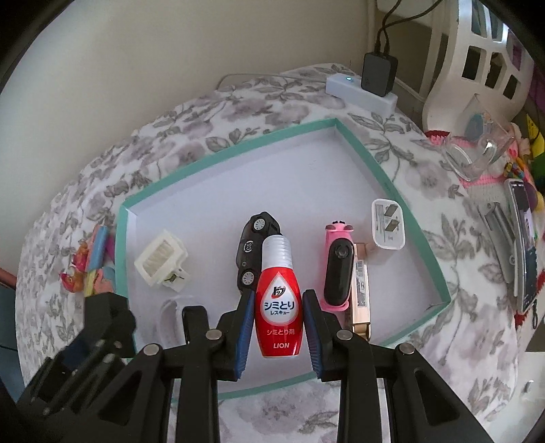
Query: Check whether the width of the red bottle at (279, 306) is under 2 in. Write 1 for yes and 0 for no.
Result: 1
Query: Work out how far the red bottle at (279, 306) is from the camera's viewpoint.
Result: It's 11 cm away.
